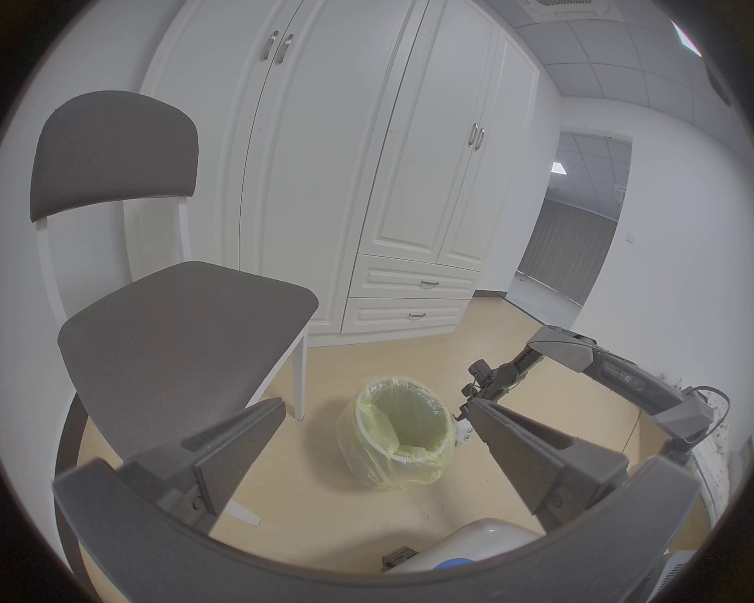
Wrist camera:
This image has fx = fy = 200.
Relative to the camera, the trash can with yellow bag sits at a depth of 0.516 m.
